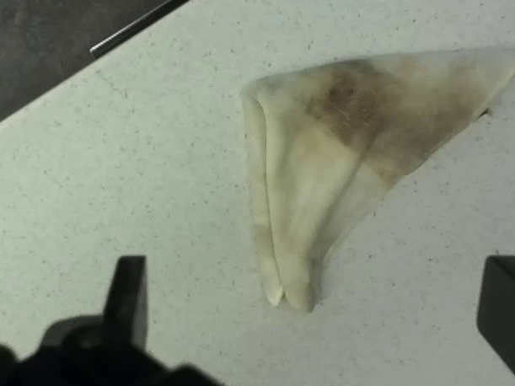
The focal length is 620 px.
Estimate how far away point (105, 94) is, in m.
0.460
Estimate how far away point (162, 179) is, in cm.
48.3
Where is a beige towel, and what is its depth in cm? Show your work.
Pixel: (340, 128)
Opposite edges: (280, 73), (401, 179)
Span in the image = √((401 - 280)² + (179 - 73)²) = 161 px
Real span ≈ 12.9 cm
Depth = focal length · real span / span in the image = 620 · 12.9 / 161 = 49.7 cm
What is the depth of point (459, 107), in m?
0.470
